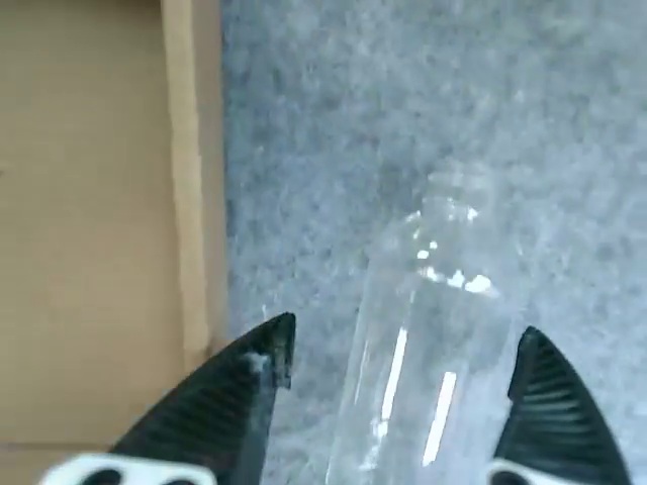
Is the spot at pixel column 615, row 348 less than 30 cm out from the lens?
Yep.
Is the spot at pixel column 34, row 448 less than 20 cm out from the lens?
Yep.
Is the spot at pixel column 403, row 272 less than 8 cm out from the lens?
Nope.
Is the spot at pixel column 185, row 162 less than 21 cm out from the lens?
Yep.
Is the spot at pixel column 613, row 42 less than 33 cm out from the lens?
Yep.
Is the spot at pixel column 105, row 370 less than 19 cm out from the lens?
Yep.
